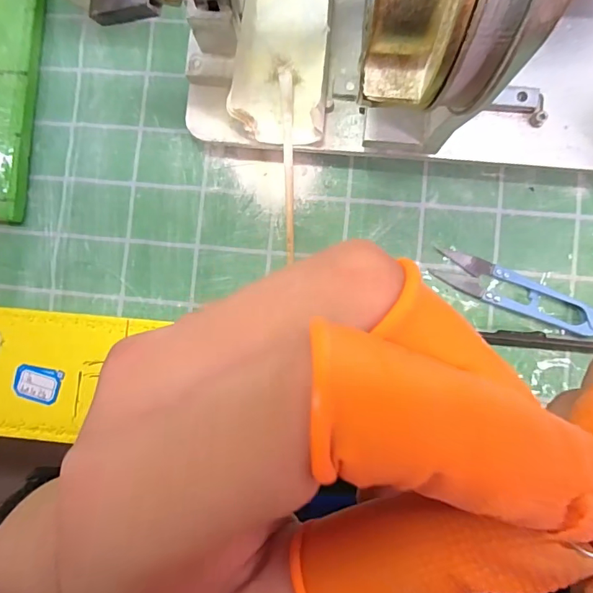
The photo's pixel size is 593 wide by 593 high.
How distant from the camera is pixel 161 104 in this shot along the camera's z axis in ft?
0.960

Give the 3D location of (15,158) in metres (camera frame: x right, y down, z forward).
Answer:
(-0.186, -0.092, 0.284)

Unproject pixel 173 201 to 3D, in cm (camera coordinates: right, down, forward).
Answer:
(-8.2, -6.4, 29.1)

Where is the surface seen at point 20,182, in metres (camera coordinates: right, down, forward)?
(-0.186, -0.078, 0.289)

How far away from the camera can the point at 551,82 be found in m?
0.260

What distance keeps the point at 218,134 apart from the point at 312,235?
86 mm

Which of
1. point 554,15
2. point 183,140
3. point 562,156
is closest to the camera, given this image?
point 554,15

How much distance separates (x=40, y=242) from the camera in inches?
11.42

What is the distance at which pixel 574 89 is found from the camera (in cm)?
25.9

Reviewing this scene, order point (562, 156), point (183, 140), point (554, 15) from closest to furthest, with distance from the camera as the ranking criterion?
point (554, 15), point (562, 156), point (183, 140)

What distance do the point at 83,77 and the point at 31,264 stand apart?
5.25 inches

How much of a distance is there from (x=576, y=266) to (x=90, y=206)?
31.8 centimetres

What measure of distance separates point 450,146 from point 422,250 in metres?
0.065

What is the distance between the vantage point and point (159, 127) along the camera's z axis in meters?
0.292

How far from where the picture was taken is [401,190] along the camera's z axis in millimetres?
285

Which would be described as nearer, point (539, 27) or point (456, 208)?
point (539, 27)

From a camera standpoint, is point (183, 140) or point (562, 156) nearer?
point (562, 156)

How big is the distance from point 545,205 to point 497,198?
0.029 meters

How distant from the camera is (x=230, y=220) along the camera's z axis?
0.288 m

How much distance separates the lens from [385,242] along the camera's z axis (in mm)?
284

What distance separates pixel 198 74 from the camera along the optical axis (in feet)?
0.852

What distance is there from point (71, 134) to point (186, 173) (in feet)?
0.282

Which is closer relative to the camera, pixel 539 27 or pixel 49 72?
pixel 539 27
